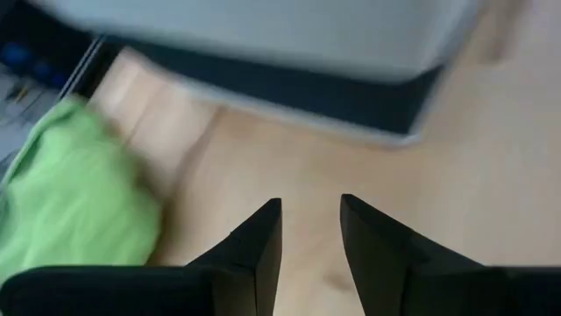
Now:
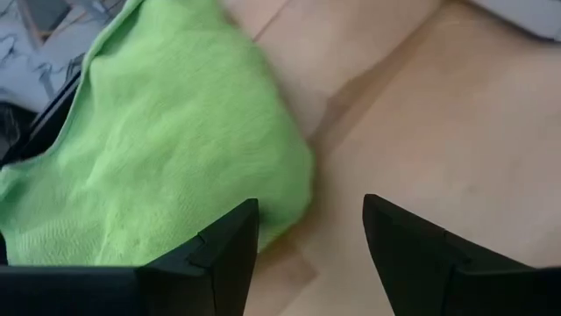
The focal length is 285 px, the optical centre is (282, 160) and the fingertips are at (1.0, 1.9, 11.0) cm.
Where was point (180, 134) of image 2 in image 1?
[75, 223]
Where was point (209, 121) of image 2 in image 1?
[90, 211]
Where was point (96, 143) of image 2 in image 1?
[25, 240]
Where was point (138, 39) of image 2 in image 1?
[41, 160]
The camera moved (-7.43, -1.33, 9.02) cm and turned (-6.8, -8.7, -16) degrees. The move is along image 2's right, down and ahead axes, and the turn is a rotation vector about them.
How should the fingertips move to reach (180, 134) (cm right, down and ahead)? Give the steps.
In image 1: (75, 223)
Lens distortion: too large to triangulate
Depth by eye ≈ 13.3 cm
Right of the camera = (x − centre x) × depth ÷ focal length = (180 − 282) × 13.3 ÷ 285 = -4.8 cm
Down from the camera = (y − centre y) × depth ÷ focal length = (134 − 160) × 13.3 ÷ 285 = -1.2 cm
Offset = (right, down, depth) − fingertips = (-4.8, -1.2, 13.3) − (1.0, 1.9, 11.0) = (-5.8, -3.1, 2.3) cm
Between the fingers? no
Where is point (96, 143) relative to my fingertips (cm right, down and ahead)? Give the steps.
In image 1: (25, 240)
Lens distortion: too large to triangulate
Depth by eye ≈ 17.0 cm
Right of the camera = (x − centre x) × depth ÷ focal length = (96 − 282) × 17.0 ÷ 285 = -11.1 cm
Down from the camera = (y − centre y) × depth ÷ focal length = (143 − 160) × 17.0 ÷ 285 = -1.0 cm
Offset = (right, down, depth) − fingertips = (-11.1, -1.0, 17.0) − (1.0, 1.9, 11.0) = (-12.1, -2.9, 6.0) cm
Between the fingers? no
